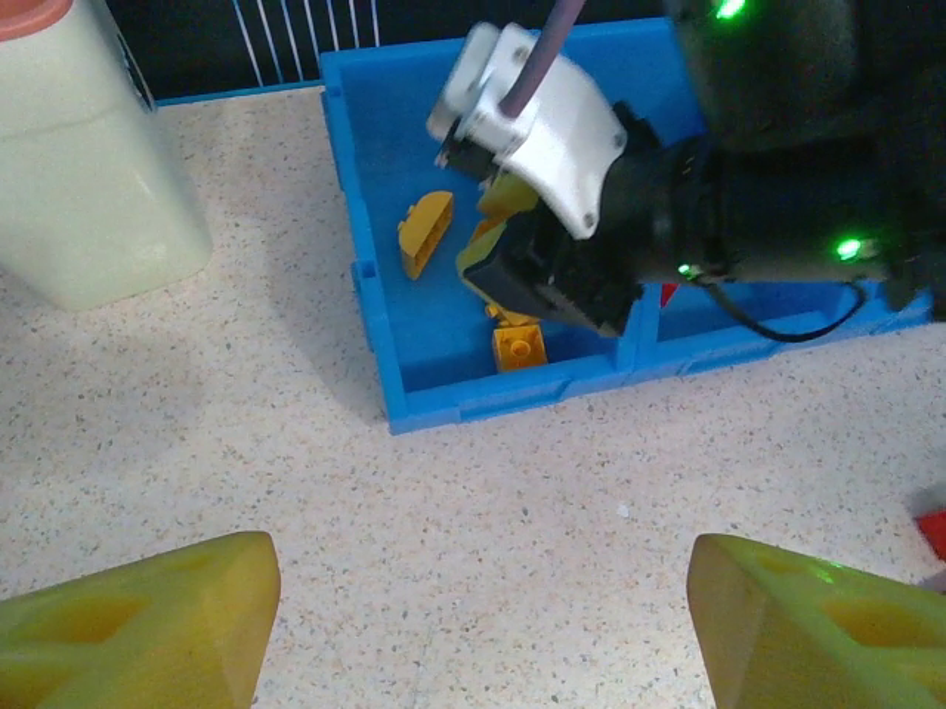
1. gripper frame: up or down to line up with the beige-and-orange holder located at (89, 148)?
Up.
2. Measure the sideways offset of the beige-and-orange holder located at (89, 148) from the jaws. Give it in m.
Left 0.209 metres.
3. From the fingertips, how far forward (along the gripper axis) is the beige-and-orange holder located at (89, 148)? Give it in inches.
9.7 inches.
